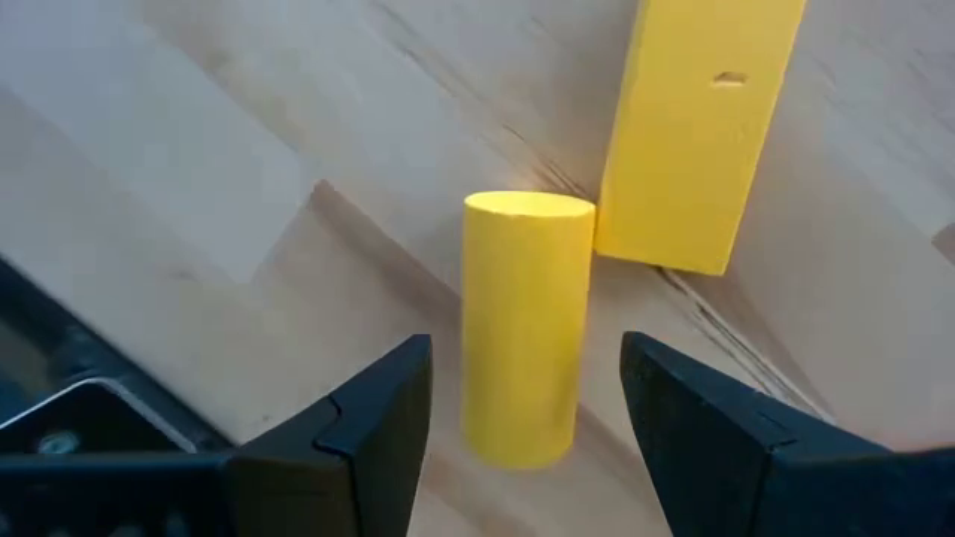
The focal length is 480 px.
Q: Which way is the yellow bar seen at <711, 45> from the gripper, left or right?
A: I'm going with right.
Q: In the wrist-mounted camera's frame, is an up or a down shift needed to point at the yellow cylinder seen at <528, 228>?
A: I'd say up.
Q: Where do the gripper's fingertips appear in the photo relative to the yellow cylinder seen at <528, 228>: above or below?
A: The gripper's fingertips appear below the yellow cylinder seen at <528, 228> in the photo.
